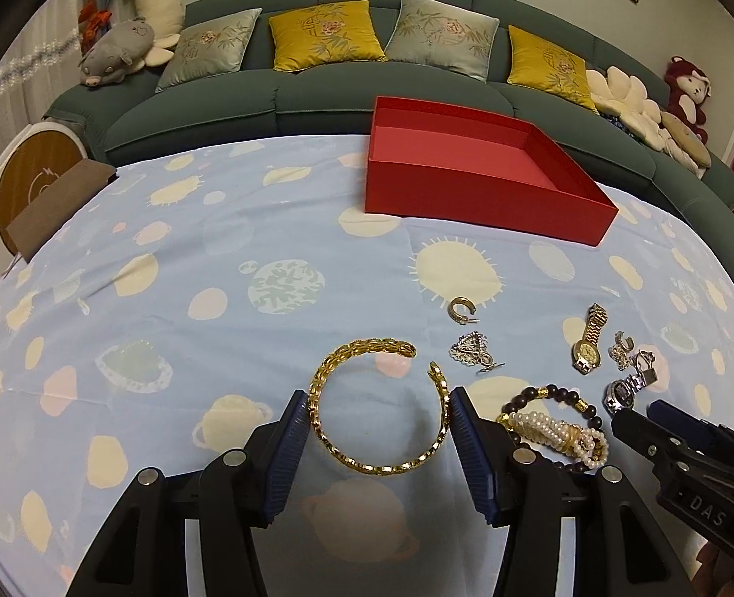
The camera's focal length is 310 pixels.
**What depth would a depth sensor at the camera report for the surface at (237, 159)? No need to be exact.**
0.33 m

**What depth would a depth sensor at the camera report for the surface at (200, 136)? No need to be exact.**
0.77 m

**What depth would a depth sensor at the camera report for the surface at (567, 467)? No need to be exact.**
0.12 m

